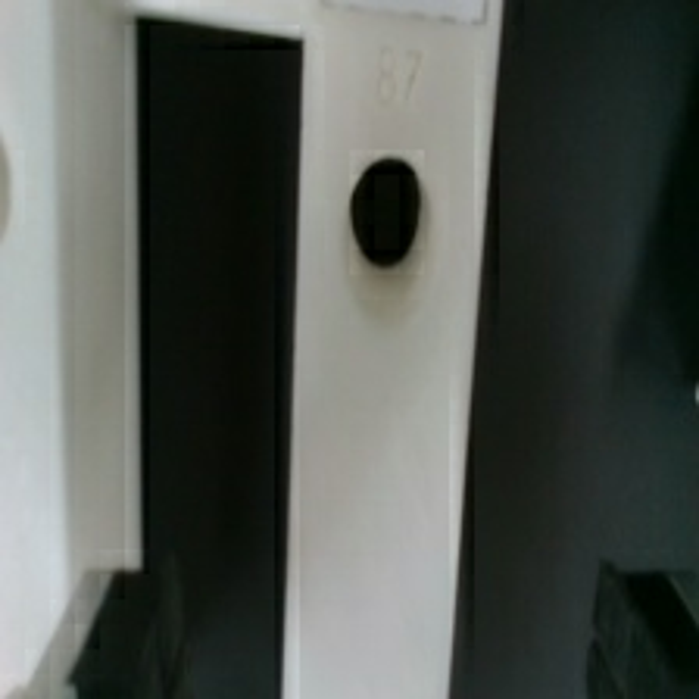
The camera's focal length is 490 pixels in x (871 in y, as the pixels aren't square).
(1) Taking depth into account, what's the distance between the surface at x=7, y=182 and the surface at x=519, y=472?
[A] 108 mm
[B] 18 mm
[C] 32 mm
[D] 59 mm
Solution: A
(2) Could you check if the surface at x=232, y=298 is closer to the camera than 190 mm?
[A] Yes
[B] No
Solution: A
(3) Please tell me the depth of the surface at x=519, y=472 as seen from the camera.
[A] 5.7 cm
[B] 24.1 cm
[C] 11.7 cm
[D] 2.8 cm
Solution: C
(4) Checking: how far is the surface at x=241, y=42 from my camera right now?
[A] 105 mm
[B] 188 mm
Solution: A
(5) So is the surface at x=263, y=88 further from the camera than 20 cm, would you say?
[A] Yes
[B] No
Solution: B
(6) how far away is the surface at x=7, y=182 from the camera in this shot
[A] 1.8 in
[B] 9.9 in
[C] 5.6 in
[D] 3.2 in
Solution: D
